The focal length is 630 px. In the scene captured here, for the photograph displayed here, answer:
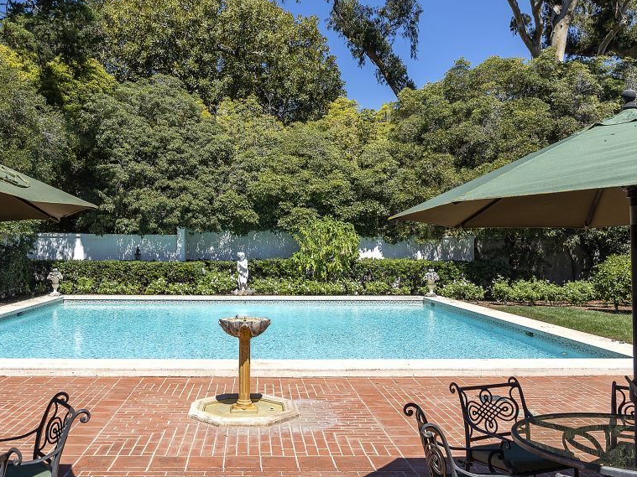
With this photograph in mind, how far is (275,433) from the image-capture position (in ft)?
21.7

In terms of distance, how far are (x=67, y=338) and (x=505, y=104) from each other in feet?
55.1

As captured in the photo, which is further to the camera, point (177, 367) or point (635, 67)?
point (635, 67)

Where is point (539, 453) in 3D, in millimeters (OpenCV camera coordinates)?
(1292, 1292, 3980)

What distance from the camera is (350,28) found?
34.0 m

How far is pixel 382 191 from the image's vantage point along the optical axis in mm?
22662

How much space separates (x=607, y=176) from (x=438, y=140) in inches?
791

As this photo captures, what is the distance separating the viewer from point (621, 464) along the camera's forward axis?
390 centimetres

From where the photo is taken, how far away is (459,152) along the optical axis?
23.2 metres

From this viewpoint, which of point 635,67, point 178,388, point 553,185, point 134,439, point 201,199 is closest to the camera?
point 553,185

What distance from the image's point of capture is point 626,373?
32.4 feet

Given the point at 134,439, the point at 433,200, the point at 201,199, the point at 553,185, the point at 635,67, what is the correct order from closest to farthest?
1. the point at 553,185
2. the point at 433,200
3. the point at 134,439
4. the point at 201,199
5. the point at 635,67

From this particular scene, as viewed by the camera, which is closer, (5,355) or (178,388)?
(178,388)

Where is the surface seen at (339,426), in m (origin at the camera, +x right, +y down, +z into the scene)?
(0.19, 2.05, 6.94)

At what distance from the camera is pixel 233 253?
24.5 meters

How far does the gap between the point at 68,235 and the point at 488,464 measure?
2123 centimetres

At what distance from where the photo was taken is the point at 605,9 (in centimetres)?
3104

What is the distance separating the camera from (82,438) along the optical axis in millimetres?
6117

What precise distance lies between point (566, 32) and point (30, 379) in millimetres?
27162

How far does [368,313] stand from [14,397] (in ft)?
39.9

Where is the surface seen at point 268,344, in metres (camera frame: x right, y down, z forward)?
(-1.14, 2.28, 13.42)

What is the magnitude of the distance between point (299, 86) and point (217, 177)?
1066 cm

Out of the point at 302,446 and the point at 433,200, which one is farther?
the point at 302,446
